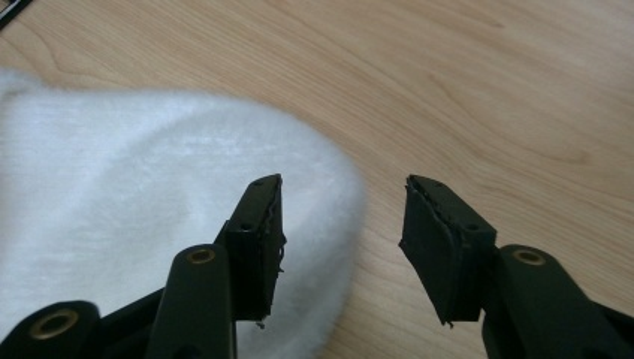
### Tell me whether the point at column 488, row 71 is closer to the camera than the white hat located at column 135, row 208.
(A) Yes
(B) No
B

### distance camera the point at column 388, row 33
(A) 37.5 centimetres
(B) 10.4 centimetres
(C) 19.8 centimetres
C

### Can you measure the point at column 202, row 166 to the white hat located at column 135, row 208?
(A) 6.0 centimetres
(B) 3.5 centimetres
B

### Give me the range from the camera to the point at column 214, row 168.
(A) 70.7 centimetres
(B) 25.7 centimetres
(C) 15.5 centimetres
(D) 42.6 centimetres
C

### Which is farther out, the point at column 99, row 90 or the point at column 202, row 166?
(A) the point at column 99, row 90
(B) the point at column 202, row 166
A

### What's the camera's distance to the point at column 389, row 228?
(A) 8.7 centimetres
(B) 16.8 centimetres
B

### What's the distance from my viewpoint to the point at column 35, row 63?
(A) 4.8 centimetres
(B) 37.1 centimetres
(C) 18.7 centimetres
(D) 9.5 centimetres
C

